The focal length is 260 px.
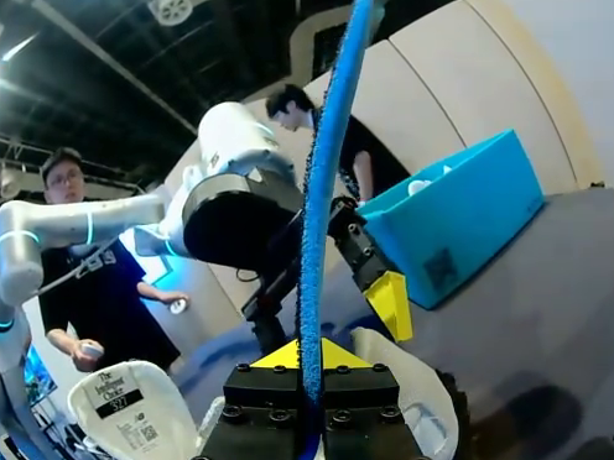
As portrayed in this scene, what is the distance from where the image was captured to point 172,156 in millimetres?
5681

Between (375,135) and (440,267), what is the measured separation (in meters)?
1.70

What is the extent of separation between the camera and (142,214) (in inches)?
23.19

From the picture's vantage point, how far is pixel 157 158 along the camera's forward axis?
5445 millimetres

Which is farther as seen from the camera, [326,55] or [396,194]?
[326,55]

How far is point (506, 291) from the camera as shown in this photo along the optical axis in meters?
0.22

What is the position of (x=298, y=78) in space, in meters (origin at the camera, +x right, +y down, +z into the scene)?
(-0.192, -3.339, 5.046)

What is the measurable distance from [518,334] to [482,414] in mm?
84

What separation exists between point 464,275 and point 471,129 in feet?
5.93

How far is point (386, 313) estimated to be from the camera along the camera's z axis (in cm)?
13.1

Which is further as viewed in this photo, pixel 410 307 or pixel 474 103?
pixel 474 103

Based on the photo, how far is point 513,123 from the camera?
53.87 inches

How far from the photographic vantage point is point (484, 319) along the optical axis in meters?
0.21

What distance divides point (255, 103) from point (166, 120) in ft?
13.41

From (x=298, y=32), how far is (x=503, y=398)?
5.44 metres

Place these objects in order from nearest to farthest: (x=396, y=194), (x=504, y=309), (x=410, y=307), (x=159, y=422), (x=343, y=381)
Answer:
(x=343, y=381) → (x=159, y=422) → (x=504, y=309) → (x=410, y=307) → (x=396, y=194)

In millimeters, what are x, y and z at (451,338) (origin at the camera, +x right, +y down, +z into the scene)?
(148, 110, 222)

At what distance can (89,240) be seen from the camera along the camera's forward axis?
0.49 metres

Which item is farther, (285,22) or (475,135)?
(285,22)

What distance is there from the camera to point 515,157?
11.93 inches

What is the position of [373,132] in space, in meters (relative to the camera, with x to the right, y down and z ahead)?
(0.482, -0.721, 1.789)

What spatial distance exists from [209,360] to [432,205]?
26.56 inches

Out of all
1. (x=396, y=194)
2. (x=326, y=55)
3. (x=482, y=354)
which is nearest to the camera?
(x=482, y=354)
